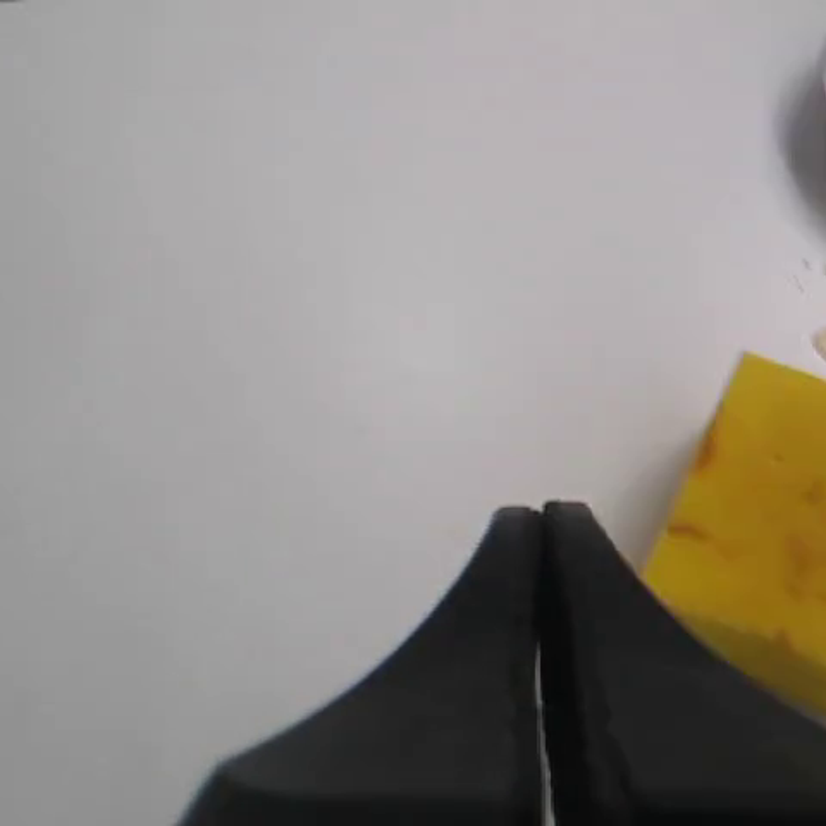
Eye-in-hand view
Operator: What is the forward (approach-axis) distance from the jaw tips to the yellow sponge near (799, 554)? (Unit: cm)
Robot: 17.7 cm
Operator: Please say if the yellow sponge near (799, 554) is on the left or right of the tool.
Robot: Right
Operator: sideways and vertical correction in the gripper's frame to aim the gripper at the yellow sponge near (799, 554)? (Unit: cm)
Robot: 9.9 cm right, then 10.5 cm down
